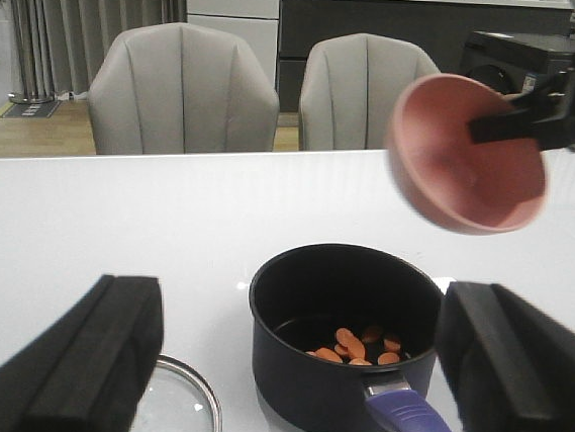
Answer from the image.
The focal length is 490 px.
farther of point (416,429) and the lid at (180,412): lid at (180,412)
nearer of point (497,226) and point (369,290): point (497,226)
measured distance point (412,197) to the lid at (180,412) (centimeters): 26
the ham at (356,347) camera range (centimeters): 48
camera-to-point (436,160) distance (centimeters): 43
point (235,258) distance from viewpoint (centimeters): 63
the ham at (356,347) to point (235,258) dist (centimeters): 22
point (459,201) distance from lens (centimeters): 41
